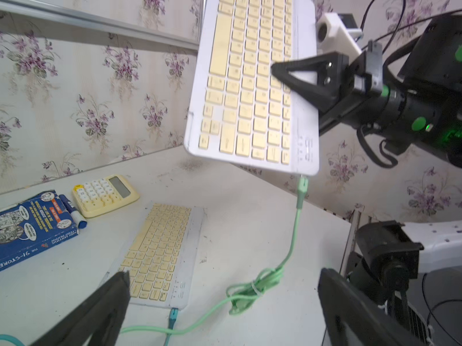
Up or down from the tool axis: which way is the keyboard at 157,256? down
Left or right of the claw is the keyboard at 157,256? left
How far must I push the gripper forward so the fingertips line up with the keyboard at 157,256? 8.2 inches
